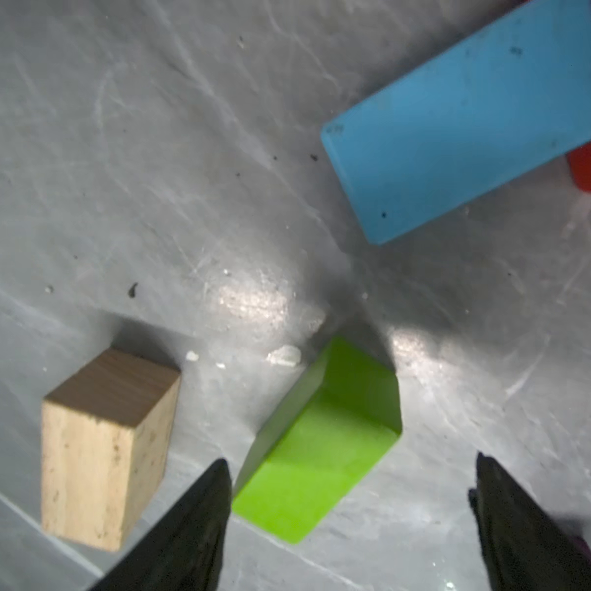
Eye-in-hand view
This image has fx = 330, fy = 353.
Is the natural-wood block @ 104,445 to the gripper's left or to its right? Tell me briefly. Looks like left.
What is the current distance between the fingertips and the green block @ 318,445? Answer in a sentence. The green block @ 318,445 is 1.1 cm away.
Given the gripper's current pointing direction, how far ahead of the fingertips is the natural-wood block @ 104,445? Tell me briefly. Roughly 1.2 cm.
